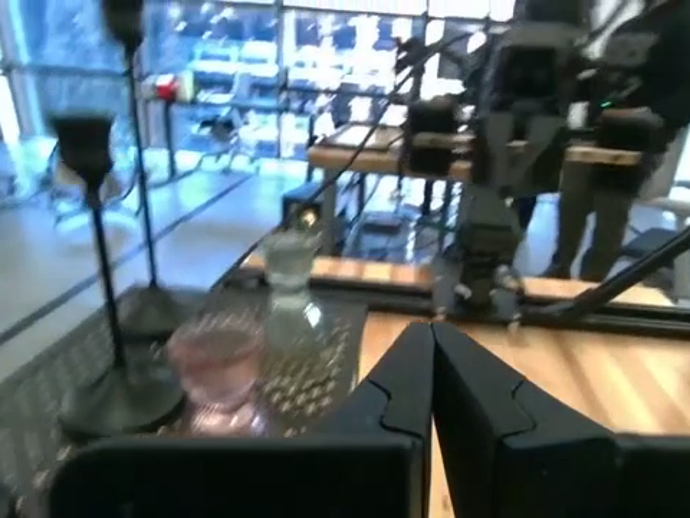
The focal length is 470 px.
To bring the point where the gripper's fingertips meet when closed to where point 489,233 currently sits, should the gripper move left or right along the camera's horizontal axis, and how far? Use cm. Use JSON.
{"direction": "right", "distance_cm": 18.1}

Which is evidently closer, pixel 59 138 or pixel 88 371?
pixel 59 138

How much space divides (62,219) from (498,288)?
3.638 m

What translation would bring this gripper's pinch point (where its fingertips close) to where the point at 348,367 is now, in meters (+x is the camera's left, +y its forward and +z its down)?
(0.017, 0.236, 0.060)

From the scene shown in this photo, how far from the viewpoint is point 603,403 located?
0.517 m

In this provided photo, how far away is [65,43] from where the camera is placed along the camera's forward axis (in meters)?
4.441

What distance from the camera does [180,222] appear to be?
11.847 ft

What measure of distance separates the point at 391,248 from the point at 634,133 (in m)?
2.494

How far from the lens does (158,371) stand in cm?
30.7

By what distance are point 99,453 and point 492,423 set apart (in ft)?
0.149

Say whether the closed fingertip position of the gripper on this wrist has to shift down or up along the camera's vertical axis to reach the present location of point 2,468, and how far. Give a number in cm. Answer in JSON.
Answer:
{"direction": "down", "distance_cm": 8.8}

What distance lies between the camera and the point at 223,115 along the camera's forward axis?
4630 mm

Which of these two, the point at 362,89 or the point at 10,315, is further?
the point at 362,89

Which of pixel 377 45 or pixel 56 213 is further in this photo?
pixel 377 45

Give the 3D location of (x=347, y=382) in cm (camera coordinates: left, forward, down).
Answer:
(-0.2, 32.7, 8.6)

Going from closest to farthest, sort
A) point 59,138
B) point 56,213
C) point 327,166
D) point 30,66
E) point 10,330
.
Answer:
point 59,138
point 327,166
point 10,330
point 56,213
point 30,66

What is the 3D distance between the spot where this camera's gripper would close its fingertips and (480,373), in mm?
33

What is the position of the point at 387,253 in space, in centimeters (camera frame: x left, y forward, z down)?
(-25.6, 273.2, -2.9)

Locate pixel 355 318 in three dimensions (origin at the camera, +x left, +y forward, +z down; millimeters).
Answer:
(-11, 410, 52)

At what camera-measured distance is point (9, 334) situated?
2.157 m

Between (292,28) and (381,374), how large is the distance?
4.574 meters

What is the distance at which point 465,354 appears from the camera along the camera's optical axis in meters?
0.083

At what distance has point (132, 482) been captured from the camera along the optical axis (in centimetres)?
3.7

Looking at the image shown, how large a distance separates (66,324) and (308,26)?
3131 mm

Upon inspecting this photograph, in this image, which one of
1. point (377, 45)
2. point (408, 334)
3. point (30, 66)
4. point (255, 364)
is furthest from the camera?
point (30, 66)

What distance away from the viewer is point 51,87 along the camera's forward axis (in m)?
4.568

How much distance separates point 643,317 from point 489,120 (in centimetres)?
51.8
